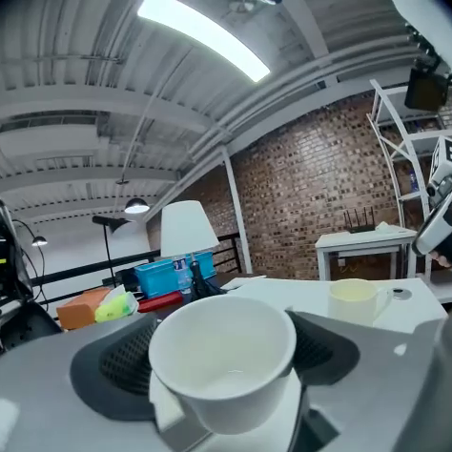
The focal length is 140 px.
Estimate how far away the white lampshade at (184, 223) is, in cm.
46.1
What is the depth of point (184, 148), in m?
2.58
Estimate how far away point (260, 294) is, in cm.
45.4
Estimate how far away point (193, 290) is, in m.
0.51
